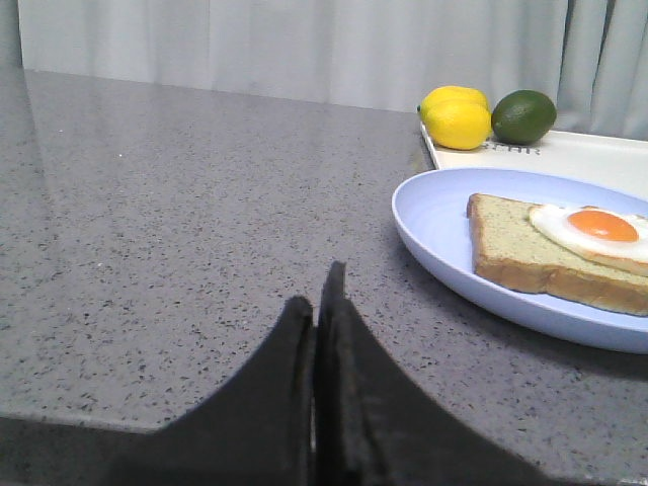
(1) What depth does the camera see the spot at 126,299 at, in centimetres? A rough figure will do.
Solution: About 26 centimetres from the camera.
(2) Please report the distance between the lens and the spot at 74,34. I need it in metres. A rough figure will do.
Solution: 0.74 metres or so.
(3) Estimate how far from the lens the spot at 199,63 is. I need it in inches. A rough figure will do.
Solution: About 29 inches.
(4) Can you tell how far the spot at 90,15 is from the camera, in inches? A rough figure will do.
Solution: About 29 inches from the camera.
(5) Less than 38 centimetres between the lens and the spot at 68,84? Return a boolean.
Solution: false
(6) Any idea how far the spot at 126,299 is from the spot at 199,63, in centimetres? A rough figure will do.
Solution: Around 57 centimetres, point to point.
